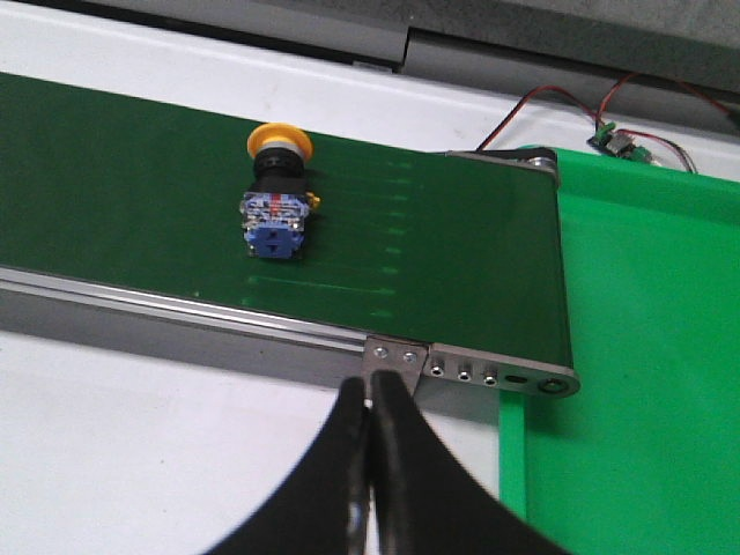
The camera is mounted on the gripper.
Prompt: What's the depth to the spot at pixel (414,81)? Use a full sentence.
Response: The distance between the lens and the spot at pixel (414,81) is 53.6 cm.

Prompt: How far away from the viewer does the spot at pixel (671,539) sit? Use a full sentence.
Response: The spot at pixel (671,539) has a depth from the camera of 31.1 cm.

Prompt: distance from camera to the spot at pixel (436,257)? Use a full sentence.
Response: Judging by eye, the spot at pixel (436,257) is 32.8 cm from the camera.

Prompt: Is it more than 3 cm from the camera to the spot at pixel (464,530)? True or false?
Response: True.

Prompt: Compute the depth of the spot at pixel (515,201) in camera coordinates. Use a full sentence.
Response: The distance from the camera to the spot at pixel (515,201) is 36.3 cm.

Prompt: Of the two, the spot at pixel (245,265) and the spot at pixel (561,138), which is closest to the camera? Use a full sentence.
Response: Measured from the camera, the closer of the spot at pixel (245,265) and the spot at pixel (561,138) is the spot at pixel (245,265).

